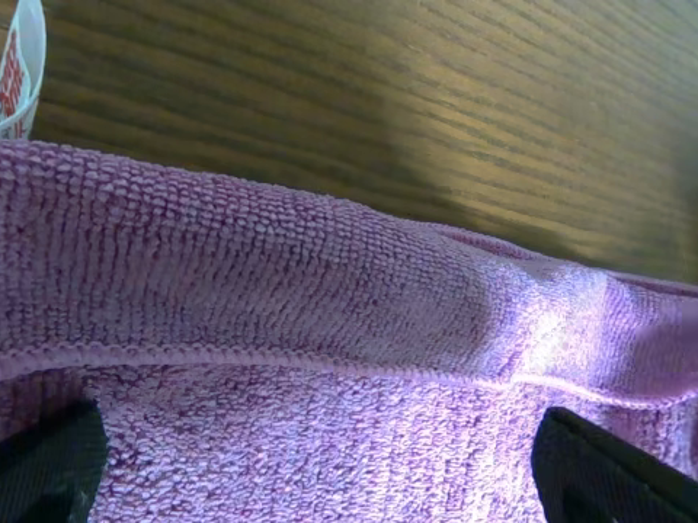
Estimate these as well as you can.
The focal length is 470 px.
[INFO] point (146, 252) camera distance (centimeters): 8
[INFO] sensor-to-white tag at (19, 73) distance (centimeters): 8
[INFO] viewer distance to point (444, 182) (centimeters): 15
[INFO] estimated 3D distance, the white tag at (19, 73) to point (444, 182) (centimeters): 11
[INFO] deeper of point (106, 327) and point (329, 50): point (329, 50)
